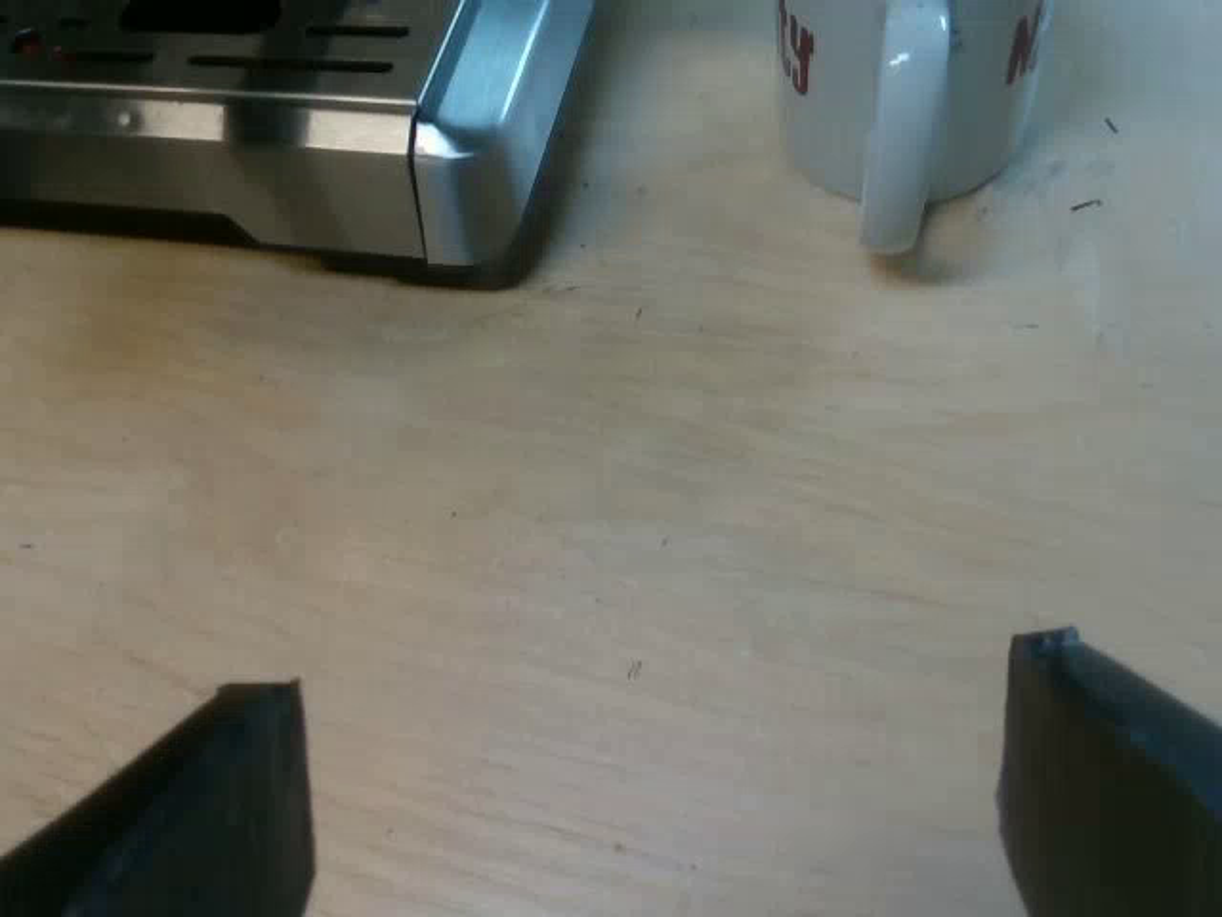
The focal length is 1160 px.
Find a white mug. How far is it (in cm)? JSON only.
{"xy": [917, 86], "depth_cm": 29.4}
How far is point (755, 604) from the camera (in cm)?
30.3
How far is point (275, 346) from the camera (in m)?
0.368
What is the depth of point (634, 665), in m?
0.298
